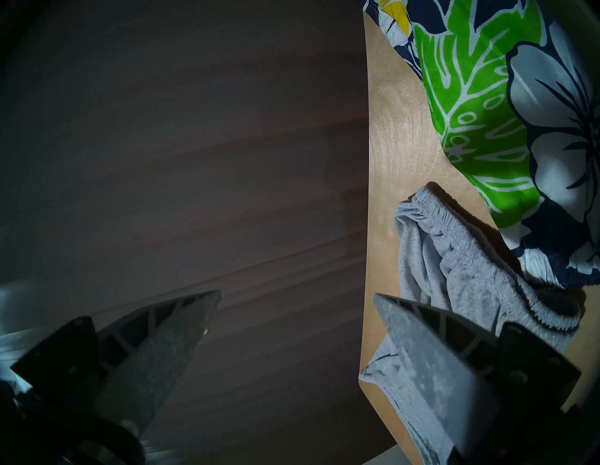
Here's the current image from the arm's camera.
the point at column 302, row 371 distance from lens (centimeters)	133.7
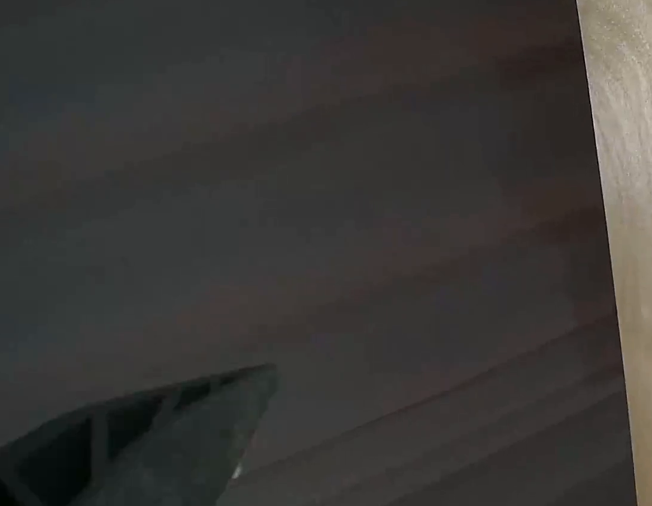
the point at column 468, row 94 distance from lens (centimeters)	78.3
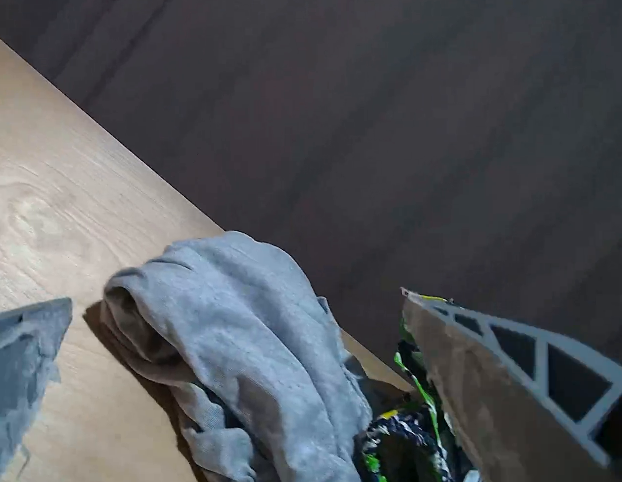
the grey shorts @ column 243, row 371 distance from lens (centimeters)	22.7
